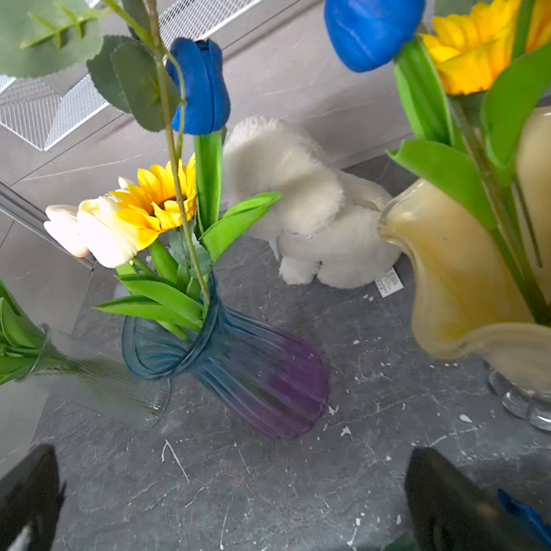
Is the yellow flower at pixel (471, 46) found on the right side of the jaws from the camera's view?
Yes.
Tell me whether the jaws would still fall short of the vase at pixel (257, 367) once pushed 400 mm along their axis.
No.
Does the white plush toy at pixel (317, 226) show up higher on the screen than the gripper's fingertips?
Yes.
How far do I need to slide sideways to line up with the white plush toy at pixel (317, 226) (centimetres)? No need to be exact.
Right 7 cm.
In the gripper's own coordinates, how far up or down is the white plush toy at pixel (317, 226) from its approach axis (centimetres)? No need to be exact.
Down 5 cm.
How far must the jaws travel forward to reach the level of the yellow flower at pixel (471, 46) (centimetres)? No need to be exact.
About 13 cm.
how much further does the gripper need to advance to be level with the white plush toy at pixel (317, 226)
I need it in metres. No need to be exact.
About 0.25 m.
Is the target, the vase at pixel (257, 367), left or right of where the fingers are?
Right.
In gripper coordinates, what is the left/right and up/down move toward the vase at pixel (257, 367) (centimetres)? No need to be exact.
Right 1 cm, down 15 cm.
